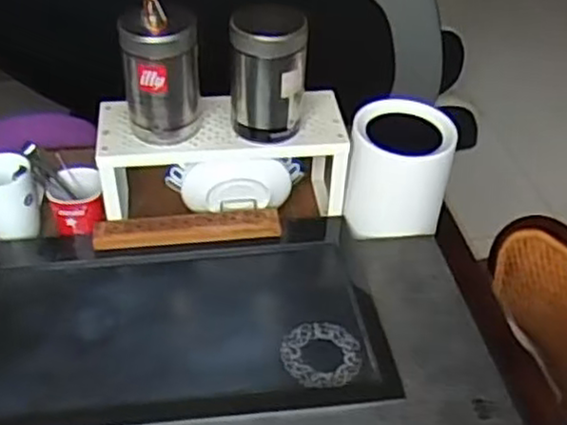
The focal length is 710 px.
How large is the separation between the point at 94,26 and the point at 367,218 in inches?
32.05

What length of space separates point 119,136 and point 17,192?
0.483 feet

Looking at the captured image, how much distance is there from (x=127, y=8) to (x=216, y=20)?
18.8 centimetres

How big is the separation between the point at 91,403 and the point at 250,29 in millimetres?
436

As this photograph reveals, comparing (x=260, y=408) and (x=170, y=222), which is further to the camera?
(x=170, y=222)

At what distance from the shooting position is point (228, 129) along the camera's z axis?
2.942 feet

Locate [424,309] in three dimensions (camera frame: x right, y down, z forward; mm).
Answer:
(167, 115, 846)

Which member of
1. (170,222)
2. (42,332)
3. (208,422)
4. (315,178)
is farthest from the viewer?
(315,178)

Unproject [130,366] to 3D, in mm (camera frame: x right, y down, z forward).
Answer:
(-168, 169, 768)

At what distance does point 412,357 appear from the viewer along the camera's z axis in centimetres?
78.9

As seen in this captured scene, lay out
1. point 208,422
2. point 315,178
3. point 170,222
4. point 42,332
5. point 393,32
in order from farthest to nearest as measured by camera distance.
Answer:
point 393,32
point 315,178
point 170,222
point 42,332
point 208,422

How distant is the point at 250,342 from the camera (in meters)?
0.813

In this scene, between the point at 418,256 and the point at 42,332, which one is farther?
the point at 418,256

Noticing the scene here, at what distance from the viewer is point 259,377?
770 mm

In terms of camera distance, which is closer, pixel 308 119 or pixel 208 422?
pixel 208 422

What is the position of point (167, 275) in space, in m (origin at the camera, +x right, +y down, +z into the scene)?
(-0.148, 0.081, 0.899)

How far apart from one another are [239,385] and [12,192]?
0.379m

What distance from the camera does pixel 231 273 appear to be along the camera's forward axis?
3.010ft

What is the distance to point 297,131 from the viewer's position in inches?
35.13

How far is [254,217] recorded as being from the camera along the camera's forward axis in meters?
0.923

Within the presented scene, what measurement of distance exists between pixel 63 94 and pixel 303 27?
3.050 ft

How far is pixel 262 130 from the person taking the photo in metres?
0.871

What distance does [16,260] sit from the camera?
89.9cm
